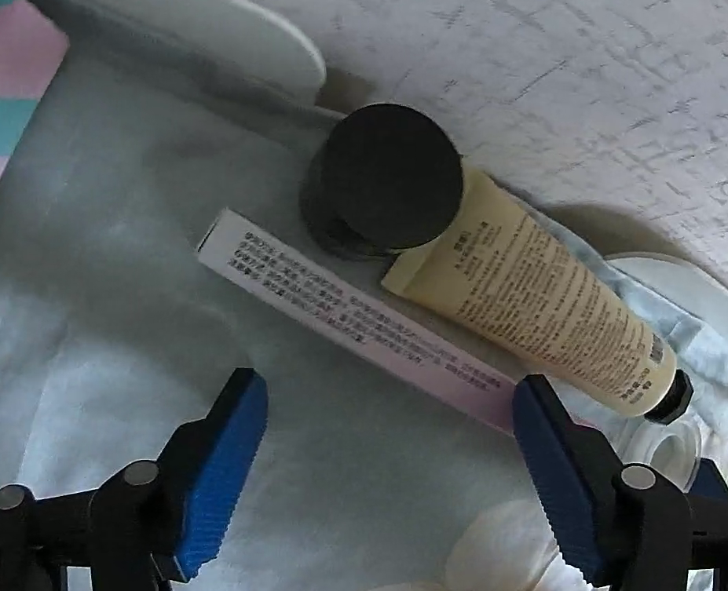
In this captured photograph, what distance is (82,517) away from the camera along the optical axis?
0.07 metres

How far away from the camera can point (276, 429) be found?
13.7 centimetres

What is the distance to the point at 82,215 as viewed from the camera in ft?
0.43

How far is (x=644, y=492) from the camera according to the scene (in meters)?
0.07

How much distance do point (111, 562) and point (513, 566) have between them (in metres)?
0.13

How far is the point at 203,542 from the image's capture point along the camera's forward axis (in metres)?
0.07

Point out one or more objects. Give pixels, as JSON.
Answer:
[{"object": "jar", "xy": [389, 174]}, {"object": "tube", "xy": [546, 296]}, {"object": "box", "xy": [349, 312]}]

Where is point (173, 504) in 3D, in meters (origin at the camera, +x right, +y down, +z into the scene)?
(-0.032, 0.034, 0.069)

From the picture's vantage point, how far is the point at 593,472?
7.7 centimetres

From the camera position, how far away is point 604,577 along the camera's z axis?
6.0 cm

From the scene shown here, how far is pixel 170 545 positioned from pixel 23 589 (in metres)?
0.03

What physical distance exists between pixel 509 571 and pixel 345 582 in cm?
5.5

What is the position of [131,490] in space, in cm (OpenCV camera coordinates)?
(-3.9, 3.3, 6.9)

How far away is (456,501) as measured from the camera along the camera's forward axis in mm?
147
